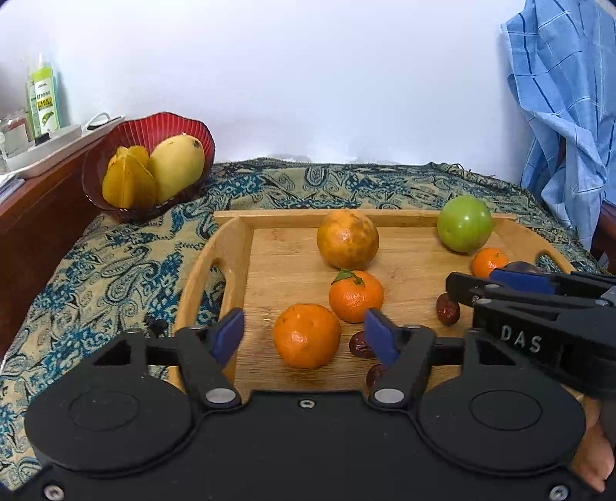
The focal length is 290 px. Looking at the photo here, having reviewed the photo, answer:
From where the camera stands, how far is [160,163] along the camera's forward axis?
331 millimetres

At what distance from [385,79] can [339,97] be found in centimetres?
10.6

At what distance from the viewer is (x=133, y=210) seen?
32.6 centimetres

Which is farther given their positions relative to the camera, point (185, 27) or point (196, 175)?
point (185, 27)

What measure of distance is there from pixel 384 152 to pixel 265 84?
0.965 ft

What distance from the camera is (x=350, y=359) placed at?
0.182 m

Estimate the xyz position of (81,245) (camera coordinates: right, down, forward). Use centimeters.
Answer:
(-32.1, 0.3, 31.8)

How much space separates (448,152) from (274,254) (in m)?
0.547

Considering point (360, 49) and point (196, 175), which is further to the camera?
point (360, 49)

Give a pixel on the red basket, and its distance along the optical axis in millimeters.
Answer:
(127, 130), 409 millimeters

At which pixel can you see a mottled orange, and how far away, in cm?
[347,239], 22.5 cm

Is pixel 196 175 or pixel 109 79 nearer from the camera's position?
pixel 196 175

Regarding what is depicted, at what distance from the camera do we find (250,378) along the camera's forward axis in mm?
168

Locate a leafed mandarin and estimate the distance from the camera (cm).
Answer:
(355, 296), 19.3 cm

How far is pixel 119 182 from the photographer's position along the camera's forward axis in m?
0.294

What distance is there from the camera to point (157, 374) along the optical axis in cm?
16.2

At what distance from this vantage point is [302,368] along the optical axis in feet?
0.543

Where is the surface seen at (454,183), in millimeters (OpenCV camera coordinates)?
(272, -110, 473)

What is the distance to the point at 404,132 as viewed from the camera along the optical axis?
577 mm

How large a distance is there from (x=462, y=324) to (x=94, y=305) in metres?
0.328
